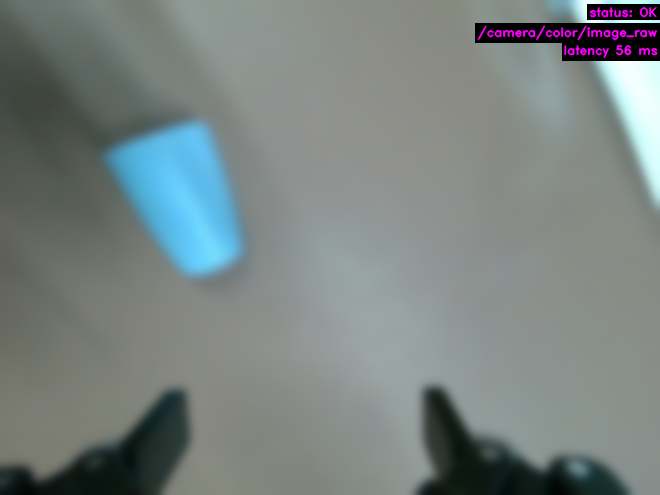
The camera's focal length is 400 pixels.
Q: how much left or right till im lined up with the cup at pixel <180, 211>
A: 10.8 centimeters left
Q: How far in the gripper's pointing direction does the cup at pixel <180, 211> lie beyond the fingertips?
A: about 16.3 centimeters
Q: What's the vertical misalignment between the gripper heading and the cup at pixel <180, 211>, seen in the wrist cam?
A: 7.1 centimeters up
